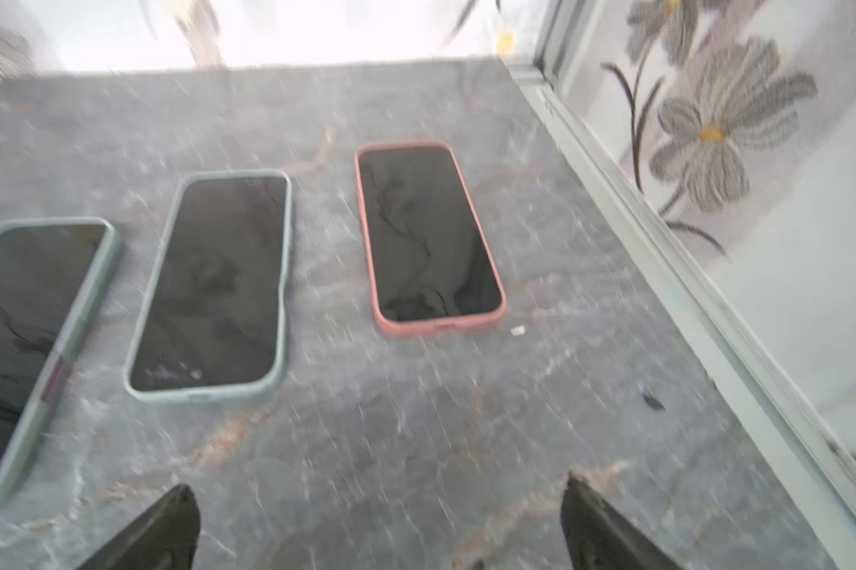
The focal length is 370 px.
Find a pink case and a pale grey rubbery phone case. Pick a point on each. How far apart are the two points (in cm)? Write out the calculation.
Pink case: pixel (415, 328), depth ≈ 19.6 cm
Pale grey rubbery phone case: pixel (217, 393), depth ≈ 17.4 cm
Difference in the image plane ≈ 10.0 cm
Depth difference = 19.6 - 17.4 = 2.2 cm
Straight-line distance = √(difference in the image plane² + depth difference²) = √(10.0² + 2.2²) = 10.2 cm
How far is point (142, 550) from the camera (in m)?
0.075
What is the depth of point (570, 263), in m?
0.233
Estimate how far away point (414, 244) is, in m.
0.226
